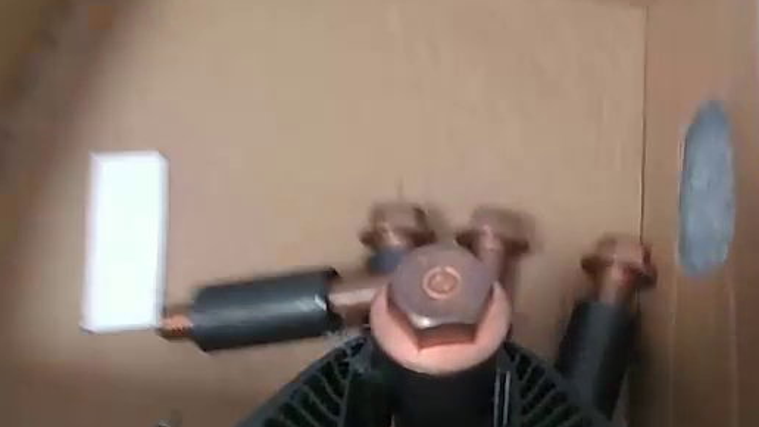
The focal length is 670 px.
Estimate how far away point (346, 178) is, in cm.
22.6
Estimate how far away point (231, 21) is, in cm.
24.3
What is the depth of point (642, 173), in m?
0.242
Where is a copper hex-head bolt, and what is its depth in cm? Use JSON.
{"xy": [440, 306], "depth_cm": 11.1}
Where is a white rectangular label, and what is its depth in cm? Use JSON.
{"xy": [122, 237], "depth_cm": 20.8}
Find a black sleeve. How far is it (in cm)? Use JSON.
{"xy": [436, 413], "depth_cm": 12.0}
